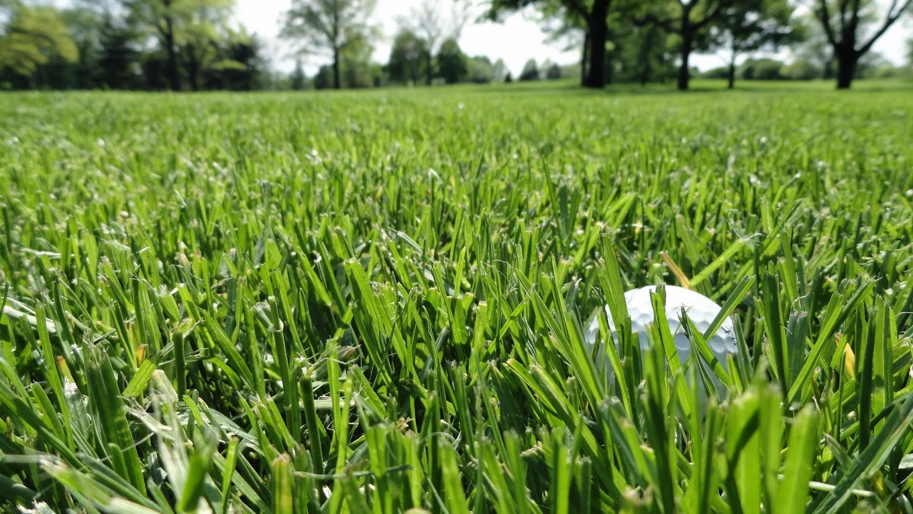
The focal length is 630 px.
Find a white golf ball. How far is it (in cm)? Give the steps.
Position in the image: (674, 309)
Opposite edges: (593, 318), (734, 331)
Size in pixels = √((734 - 593)² + (331 - 318)²) = 142 px
Physical size ≈ 4.2 cm
Depth = focal length · physical size / size in pixels = 630 · 4.2 / 142 = 18.6 cm
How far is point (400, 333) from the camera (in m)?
0.18
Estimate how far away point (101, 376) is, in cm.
18.0
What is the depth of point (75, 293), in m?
0.19
